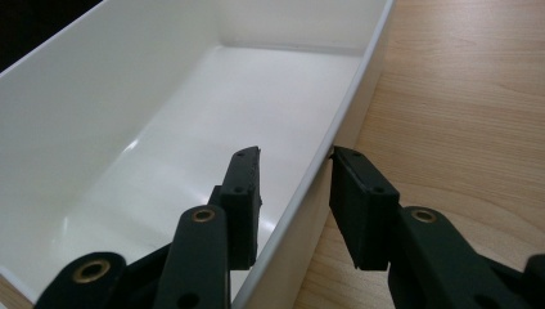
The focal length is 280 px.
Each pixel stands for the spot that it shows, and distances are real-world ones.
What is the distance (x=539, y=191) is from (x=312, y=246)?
0.129 metres

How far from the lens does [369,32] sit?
23.6 centimetres

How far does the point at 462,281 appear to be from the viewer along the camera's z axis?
0.049 m

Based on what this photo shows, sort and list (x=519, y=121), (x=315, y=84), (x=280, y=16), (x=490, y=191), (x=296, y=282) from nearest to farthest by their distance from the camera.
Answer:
(x=296, y=282), (x=490, y=191), (x=519, y=121), (x=315, y=84), (x=280, y=16)

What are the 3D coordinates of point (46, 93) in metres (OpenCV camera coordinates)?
(-0.150, -0.041, 0.185)

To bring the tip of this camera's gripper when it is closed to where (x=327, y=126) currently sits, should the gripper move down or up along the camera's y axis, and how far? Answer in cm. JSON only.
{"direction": "up", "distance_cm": 2.7}

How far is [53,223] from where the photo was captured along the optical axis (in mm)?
199

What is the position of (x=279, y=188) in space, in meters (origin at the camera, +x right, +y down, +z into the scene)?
(0.005, 0.023, 0.187)

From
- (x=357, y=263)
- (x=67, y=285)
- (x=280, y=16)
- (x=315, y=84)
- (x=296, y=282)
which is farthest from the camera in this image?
(x=280, y=16)

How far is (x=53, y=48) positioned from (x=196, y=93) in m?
0.112

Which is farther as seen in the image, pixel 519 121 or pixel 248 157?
pixel 519 121

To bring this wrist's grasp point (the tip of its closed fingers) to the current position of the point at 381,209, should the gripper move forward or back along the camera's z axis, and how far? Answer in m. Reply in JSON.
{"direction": "back", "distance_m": 0.041}

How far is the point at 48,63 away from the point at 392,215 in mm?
225

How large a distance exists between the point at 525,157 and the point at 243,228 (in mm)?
182

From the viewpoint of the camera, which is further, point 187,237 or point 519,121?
point 519,121

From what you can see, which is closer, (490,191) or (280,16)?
(490,191)

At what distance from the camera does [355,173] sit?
81 mm

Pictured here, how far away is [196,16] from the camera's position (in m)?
0.275

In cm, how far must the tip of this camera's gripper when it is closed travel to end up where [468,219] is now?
10.9

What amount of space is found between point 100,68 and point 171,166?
0.091 metres

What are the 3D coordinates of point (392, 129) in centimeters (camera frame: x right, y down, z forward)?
(8.6, -1.8, 19.8)

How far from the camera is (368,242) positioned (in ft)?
0.246

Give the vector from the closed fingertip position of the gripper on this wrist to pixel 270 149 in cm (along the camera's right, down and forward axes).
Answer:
(-1.0, -1.0, 9.7)

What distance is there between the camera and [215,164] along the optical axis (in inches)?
8.35

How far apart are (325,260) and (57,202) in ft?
0.633

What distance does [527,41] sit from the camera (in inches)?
8.67

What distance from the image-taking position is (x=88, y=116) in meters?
0.210
